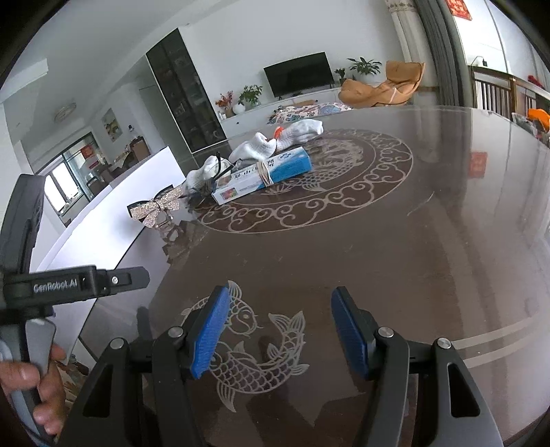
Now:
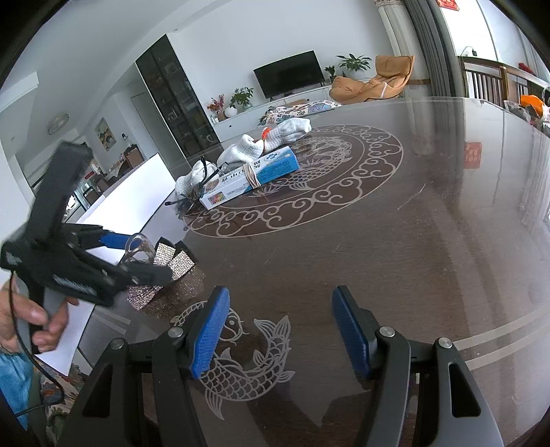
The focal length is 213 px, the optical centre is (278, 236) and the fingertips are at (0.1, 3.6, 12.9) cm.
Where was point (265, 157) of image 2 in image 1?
[279, 156]
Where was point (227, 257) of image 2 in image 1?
[240, 253]
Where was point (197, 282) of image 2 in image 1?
[210, 275]
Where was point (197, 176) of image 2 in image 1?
[210, 171]
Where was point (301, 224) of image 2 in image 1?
[314, 224]
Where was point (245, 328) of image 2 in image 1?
[259, 323]
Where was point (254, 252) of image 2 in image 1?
[268, 249]
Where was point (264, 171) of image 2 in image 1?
[278, 170]
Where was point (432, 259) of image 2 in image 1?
[434, 266]
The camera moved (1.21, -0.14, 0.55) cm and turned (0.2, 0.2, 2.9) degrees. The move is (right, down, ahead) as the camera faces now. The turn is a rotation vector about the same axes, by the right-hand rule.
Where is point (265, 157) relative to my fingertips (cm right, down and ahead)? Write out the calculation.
Match in image 1: (279, 156)
Lens distortion: small
With the camera's turn undone = (279, 156) rotated by (-0.2, -0.2, -2.9) degrees = (274, 157)
Disparity in x = 274 − 265 = 9 px, too small to triangulate
Estimated depth ≈ 28.8 cm
Right of the camera ≈ -1.9 cm
Down from the camera ≈ -11.3 cm
From the fingertips = (right, down, depth) − fingertips = (-1.9, -11.3, 28.8) − (0.1, 3.6, 12.9) = (-2.0, -14.9, 15.9) cm
Between the fingers? no
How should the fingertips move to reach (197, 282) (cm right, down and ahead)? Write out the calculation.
Match in image 1: (210, 275)
Lens distortion: too large to triangulate
Estimated depth ≈ 19.0 cm
Right of the camera ≈ -7.8 cm
Down from the camera ≈ 4.4 cm
From the fingertips = (right, down, depth) − fingertips = (-7.8, 4.4, 19.0) − (0.1, 3.6, 12.9) = (-7.9, 0.8, 6.1) cm
Between the fingers? no
